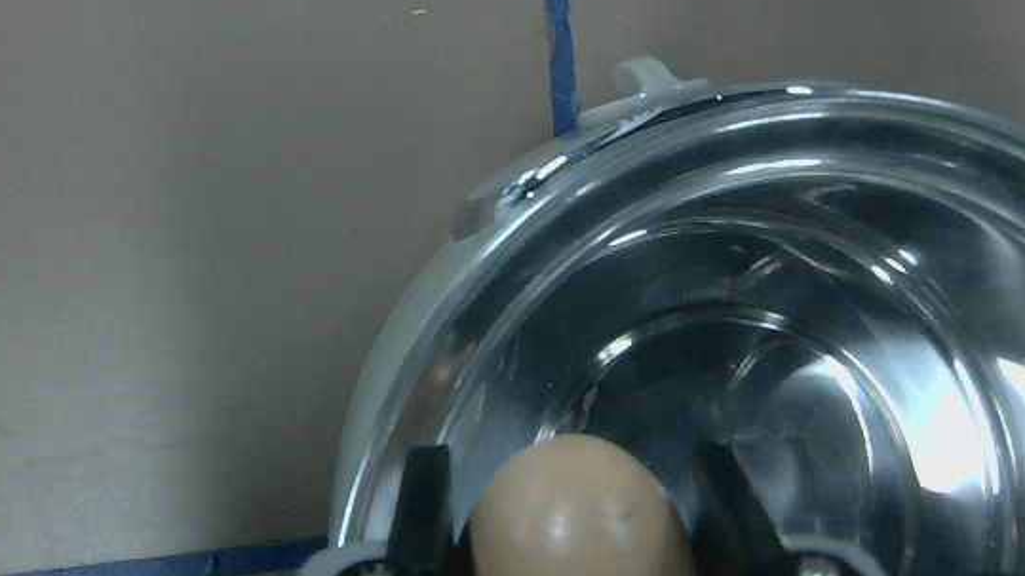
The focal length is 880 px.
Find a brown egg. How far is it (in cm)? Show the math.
Pixel: (582, 533)
Opposite edges: (472, 536), (687, 536)
Size in the image = 687 - 472 = 215 px
True size: about 3.5 cm
Depth = focal length * true size / size in the image = 880 * 3.5 / 215 = 14.3 cm
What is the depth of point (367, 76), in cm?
32.9
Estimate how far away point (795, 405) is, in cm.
29.5
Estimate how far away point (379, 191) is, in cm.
32.5
